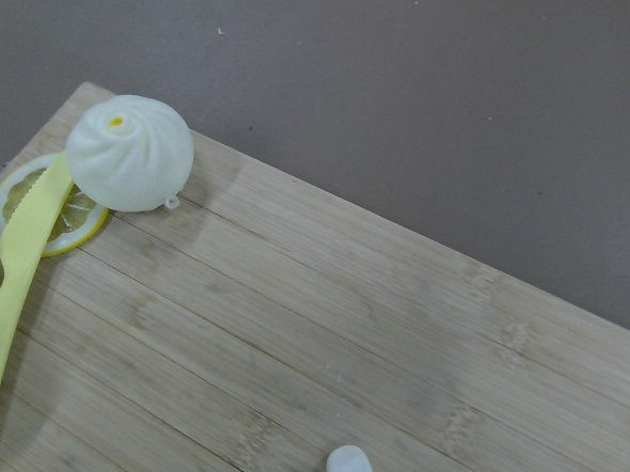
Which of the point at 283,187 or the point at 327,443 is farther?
the point at 283,187

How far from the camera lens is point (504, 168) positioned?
27.4cm

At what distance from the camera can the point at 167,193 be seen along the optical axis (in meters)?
0.239

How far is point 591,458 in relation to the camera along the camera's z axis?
199mm

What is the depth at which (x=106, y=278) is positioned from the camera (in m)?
0.238

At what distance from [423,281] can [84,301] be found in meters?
0.158

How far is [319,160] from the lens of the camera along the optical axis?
0.280m

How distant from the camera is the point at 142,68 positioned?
313mm

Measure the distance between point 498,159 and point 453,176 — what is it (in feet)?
0.092

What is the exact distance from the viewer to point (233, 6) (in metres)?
0.333

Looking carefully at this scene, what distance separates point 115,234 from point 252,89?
0.397ft

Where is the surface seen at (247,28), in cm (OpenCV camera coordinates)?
(-4.4, -13.5, 32.5)

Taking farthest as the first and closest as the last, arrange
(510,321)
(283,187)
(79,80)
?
1. (79,80)
2. (283,187)
3. (510,321)

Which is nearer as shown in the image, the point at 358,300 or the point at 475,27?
the point at 358,300

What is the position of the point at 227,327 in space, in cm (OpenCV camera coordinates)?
(-3.9, 4.1, 22.6)

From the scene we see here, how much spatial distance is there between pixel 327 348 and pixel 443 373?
52mm

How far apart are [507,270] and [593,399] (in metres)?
0.070

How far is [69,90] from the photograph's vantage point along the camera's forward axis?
0.308 m

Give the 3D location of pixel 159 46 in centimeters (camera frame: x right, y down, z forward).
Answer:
(-10.0, -12.2, 32.1)

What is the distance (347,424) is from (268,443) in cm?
3.4

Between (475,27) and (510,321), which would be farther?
(475,27)

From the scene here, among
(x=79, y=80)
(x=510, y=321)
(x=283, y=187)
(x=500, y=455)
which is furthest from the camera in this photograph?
(x=79, y=80)

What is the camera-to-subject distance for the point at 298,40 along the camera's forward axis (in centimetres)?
31.9
